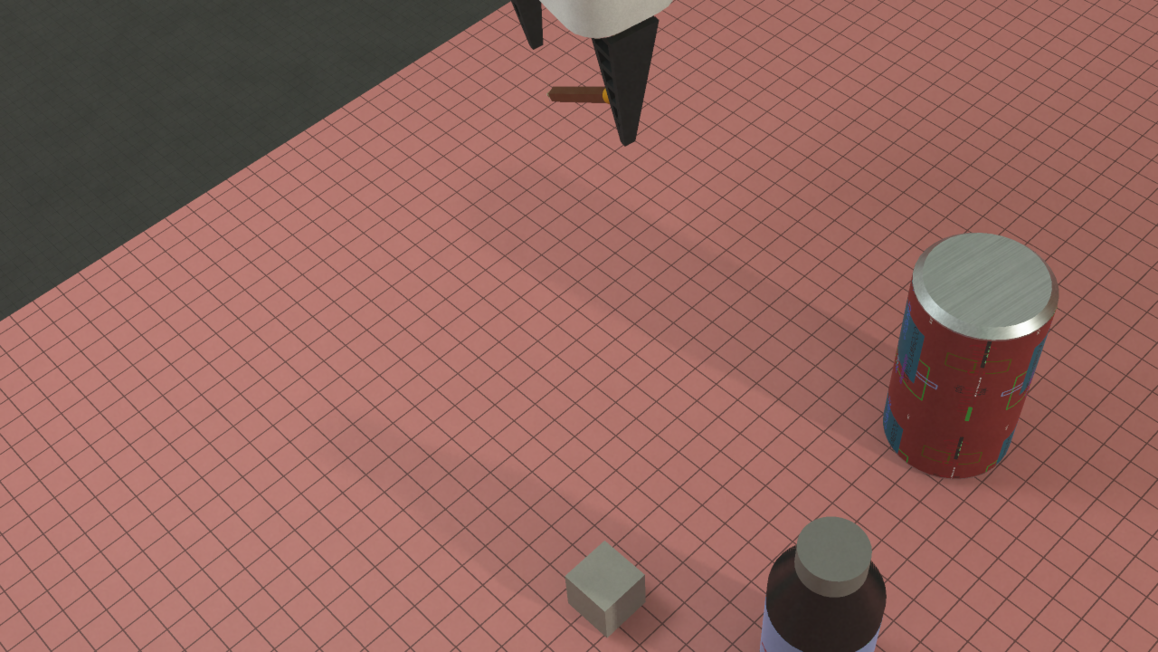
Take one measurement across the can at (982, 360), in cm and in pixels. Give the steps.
True size: about 6.4 cm
Opposite edges: (900, 333), (1033, 378)
Size in pixels = sqrt((1033 - 900)^2 + (378 - 333)^2) = 140 px
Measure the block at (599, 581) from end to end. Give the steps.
True size: about 3.6 cm
Opposite edges: (580, 562), (631, 614)
Size in pixels = sqrt((631 - 580)^2 + (614 - 562)^2) = 73 px
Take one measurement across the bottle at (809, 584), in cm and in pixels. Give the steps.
True size: about 4.8 cm
Opposite edges: (767, 584), (884, 584)
Size in pixels = 884 - 767 = 117 px
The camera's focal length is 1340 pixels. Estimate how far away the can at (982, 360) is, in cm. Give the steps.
Distance = focal length * true size / size in pixels = 1340 * 6.4 / 140 = 61.3 cm
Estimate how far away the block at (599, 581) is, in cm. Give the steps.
Distance = focal length * true size / size in pixels = 1340 * 3.6 / 73 = 66.1 cm
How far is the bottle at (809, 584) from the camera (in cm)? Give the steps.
Distance = focal length * true size / size in pixels = 1340 * 4.8 / 117 = 55.0 cm
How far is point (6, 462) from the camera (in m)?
0.732
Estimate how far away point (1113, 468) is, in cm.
69.2
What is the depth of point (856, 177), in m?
0.836
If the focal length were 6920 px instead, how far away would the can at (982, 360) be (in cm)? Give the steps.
Distance = focal length * true size / size in pixels = 6920 * 6.4 / 140 = 316.3 cm
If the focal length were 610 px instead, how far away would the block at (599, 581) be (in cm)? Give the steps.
Distance = focal length * true size / size in pixels = 610 * 3.6 / 73 = 30.1 cm
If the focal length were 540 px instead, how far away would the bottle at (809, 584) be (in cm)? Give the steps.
Distance = focal length * true size / size in pixels = 540 * 4.8 / 117 = 22.2 cm
